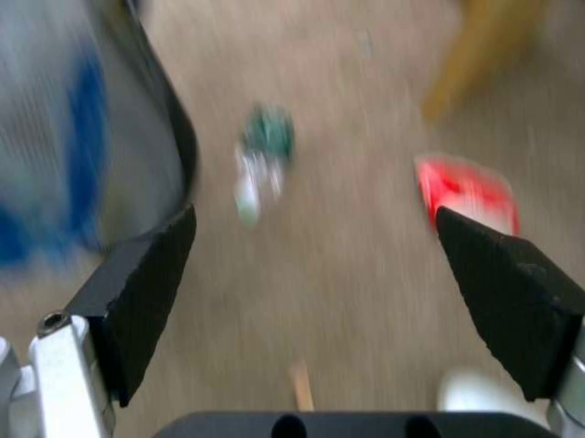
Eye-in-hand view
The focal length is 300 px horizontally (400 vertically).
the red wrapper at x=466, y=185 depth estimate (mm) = 436
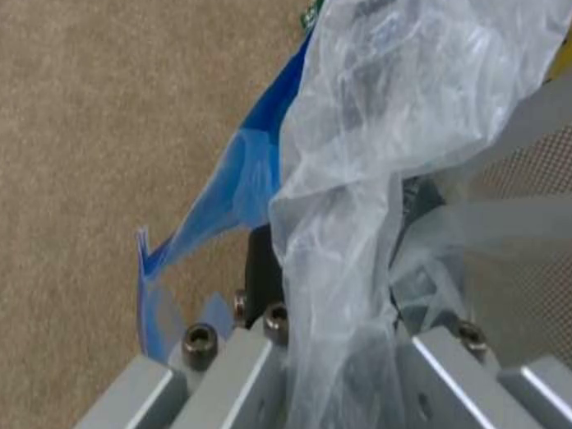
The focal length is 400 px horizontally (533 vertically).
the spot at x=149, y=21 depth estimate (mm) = 482
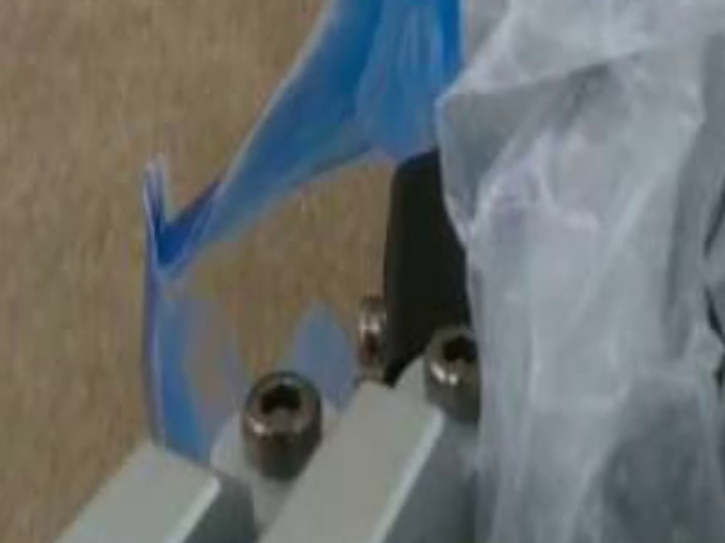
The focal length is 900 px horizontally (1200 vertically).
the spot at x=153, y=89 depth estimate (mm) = 428
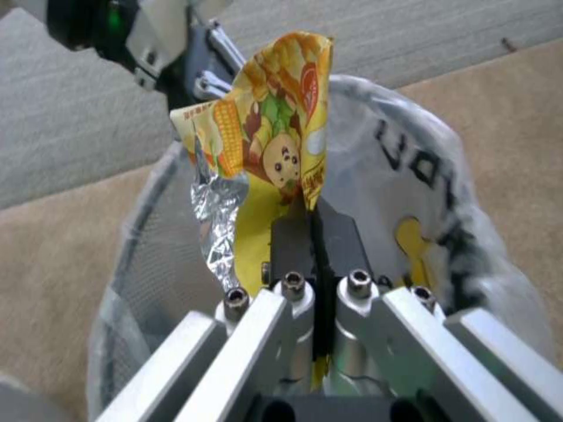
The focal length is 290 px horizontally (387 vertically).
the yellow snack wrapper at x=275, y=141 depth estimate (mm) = 132
